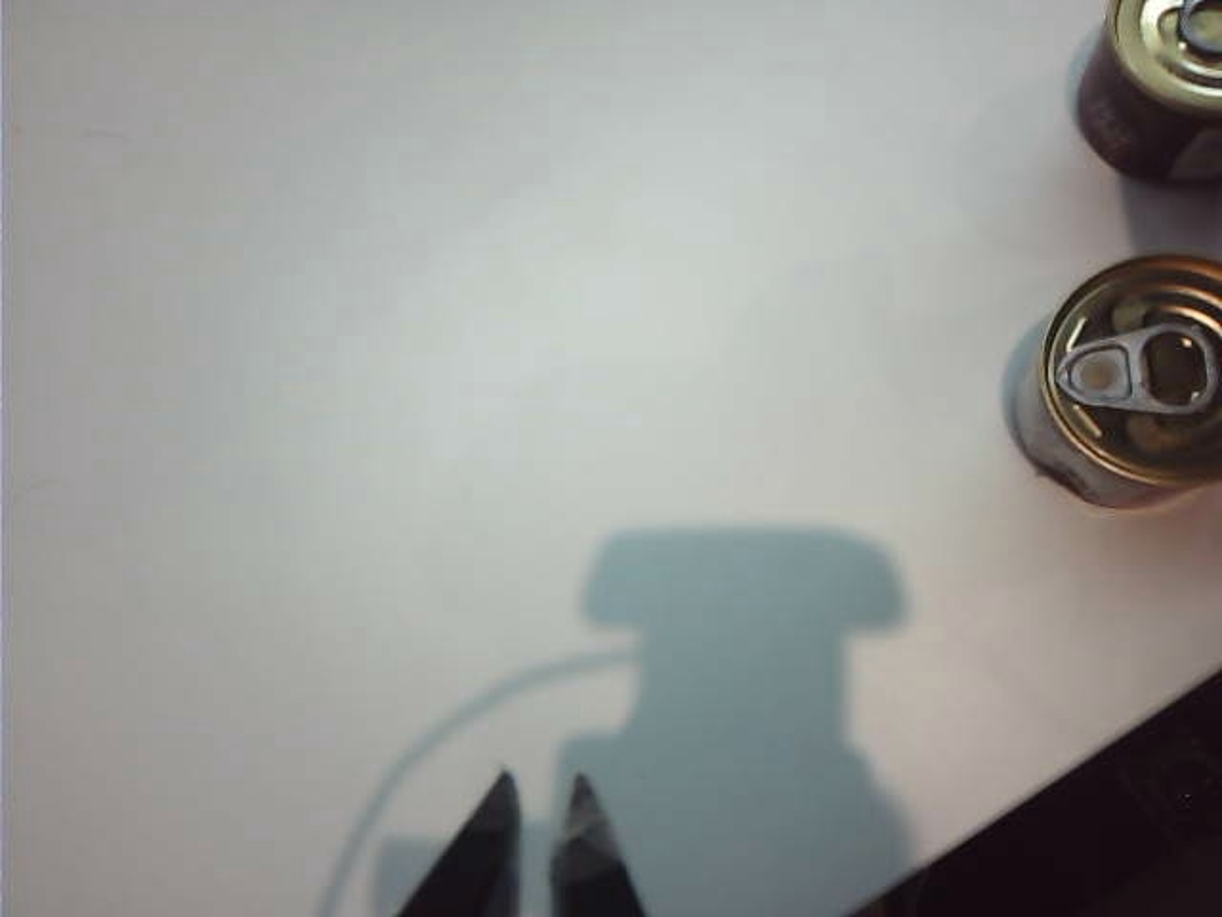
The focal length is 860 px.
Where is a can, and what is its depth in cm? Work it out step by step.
Position in the image: (1117, 400)
Edge pixels: (1117, 264), (1117, 507)
Size in pixels = 507 - 264 = 243 px
Physical size ≈ 5.8 cm
Distance from the camera = focal length × physical size / size in pixels = 860 × 5.8 / 243 = 20.5 cm
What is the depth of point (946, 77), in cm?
26.0
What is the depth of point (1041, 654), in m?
0.222
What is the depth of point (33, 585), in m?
0.308
